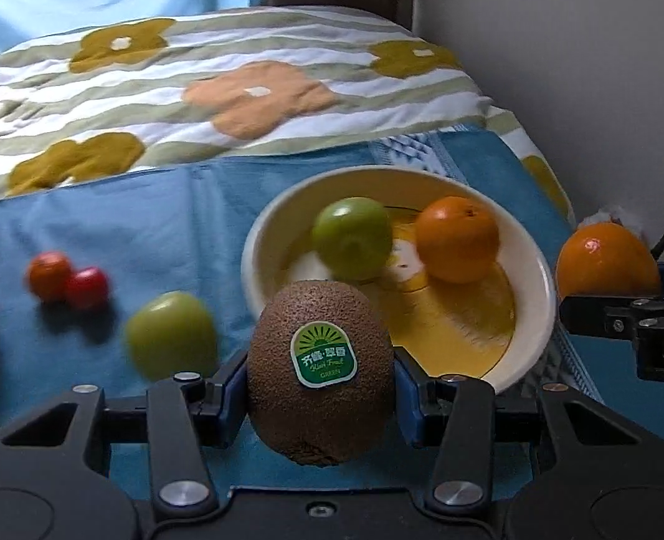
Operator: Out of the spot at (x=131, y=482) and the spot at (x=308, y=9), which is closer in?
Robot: the spot at (x=131, y=482)
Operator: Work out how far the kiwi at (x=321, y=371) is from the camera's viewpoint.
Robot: 12.3 cm
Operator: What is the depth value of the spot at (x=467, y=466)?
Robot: 7.0 cm
